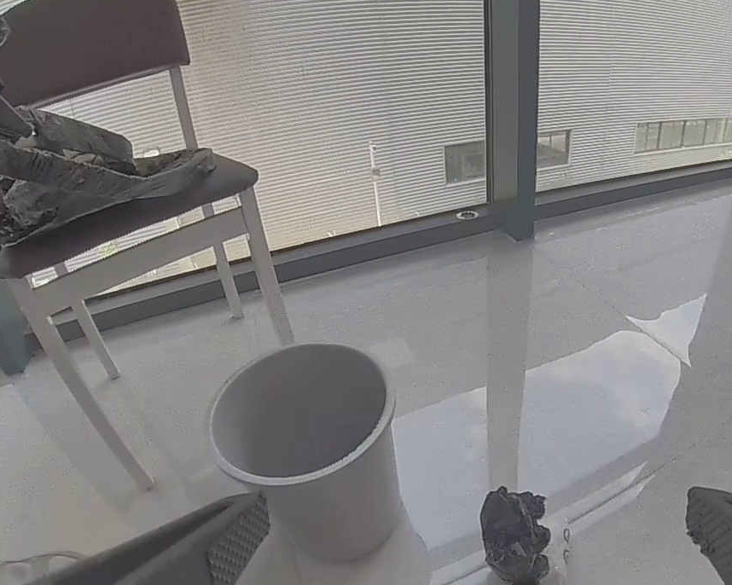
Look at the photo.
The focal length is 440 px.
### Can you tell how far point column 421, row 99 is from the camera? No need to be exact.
roughly 1.17 m

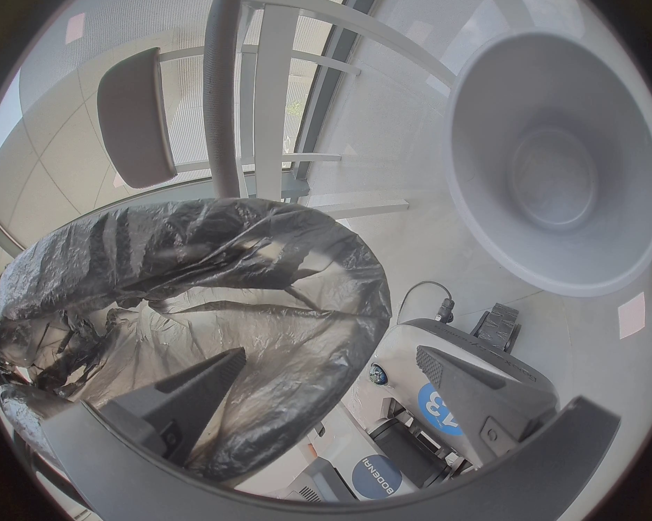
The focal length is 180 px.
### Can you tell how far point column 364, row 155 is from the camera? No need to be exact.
roughly 0.55 m

